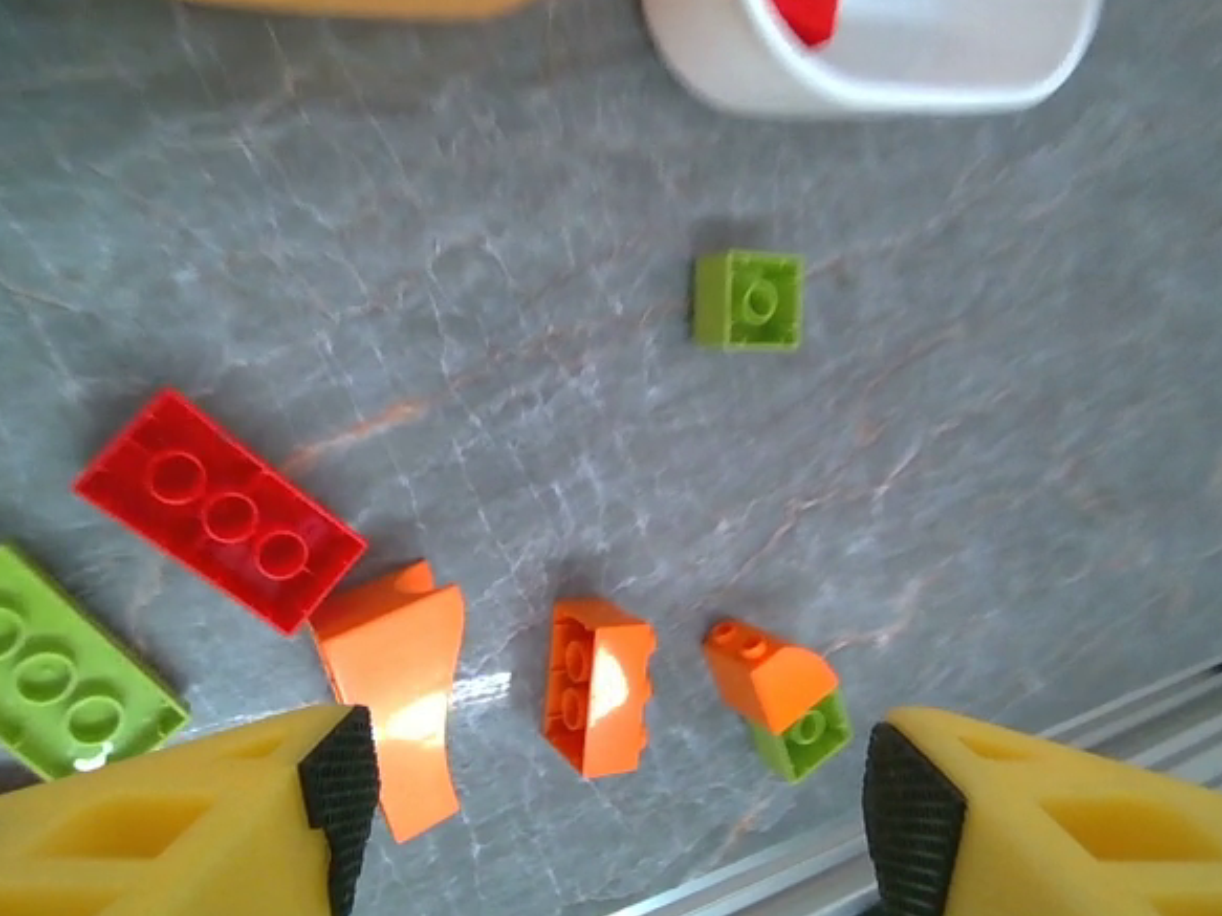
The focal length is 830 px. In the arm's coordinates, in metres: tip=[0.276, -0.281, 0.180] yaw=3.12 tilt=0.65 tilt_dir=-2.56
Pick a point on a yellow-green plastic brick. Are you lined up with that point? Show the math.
Yellow-green plastic brick: at (40, 678)
Spot straight below the gripper: (333, 528)
Error right in the picture ≈ -0.068 m
Error up in the picture ≈ -0.031 m
Picture right, in the arm's axes = (cos(yaw), sin(yaw)) = (cos(3.12), sin(3.12)) = (-1.000, 0.022)
Picture up, in the arm's axes = (-sin(yaw), cos(yaw)) = (-0.022, -1.000)
Move = error right · picture right + error up · picture up = -0.068 · (-1.000, 0.022) + (-0.031) · (-0.022, -1.000) = (0.069, 0.030) m
New position = tip + move = (0.276, -0.281) + (0.069, 0.030) = (0.345, -0.251) m
Length of the move = √(0.069² + 0.030²) = 0.075 m
Lined up (within 0.02 m)? 0.075 ≥ 0.02, so no
